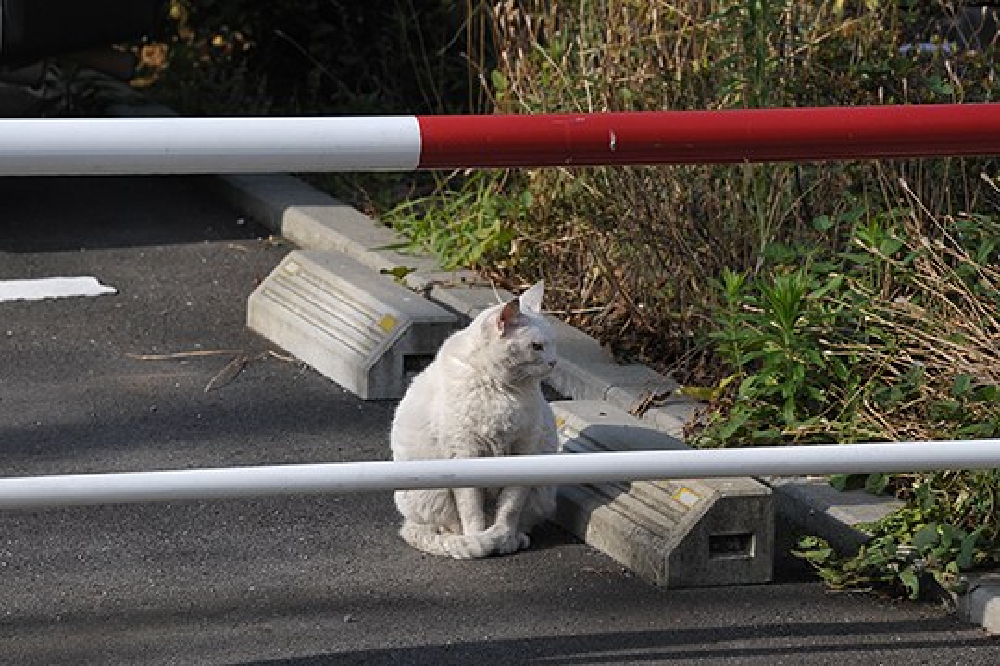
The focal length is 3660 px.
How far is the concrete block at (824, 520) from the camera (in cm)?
896.8
